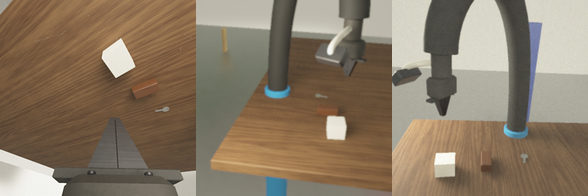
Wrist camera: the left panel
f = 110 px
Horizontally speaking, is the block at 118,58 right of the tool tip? yep
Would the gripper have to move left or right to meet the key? right
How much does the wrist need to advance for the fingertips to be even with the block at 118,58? 0.136m
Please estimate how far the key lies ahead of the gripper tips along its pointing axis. 0.172m
